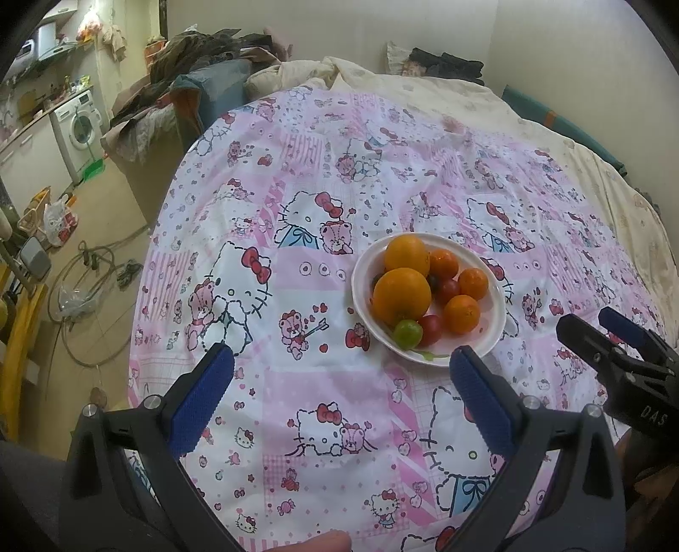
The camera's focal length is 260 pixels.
Question: Assess: is the green tomato located at (408, 332) too wide for a finger spread of 50 millimetres?
Answer: nope

Question: which way should the white plate located at (486, 334) move sideways to be horizontally centered in the image? one word please.
Answer: left

Question: The spot occupied by the white plate located at (486, 334) is where the green tomato located at (408, 332) needs to end up; what move in the camera's left/right, up/down and forward/back directions gets it there? Report lengths in mm. A rough figure will do. Positive means left and up and forward.
Answer: (-105, -14, +24)

